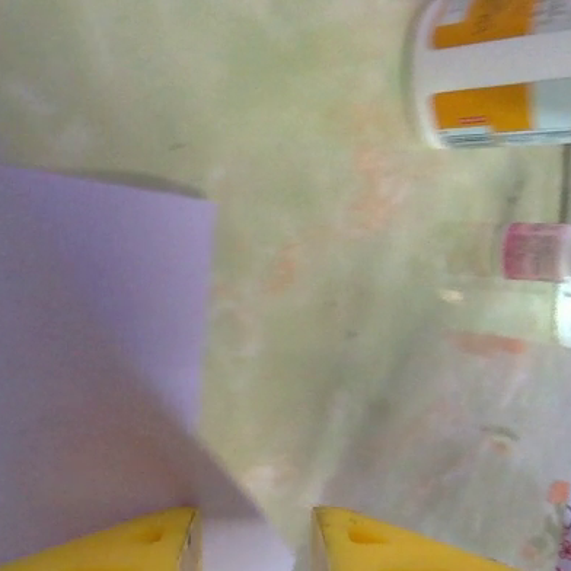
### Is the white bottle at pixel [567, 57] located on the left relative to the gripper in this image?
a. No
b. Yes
a.

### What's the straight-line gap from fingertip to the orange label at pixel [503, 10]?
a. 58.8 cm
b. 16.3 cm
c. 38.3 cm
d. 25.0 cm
b.

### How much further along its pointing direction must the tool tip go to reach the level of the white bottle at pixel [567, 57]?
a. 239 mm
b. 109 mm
b.

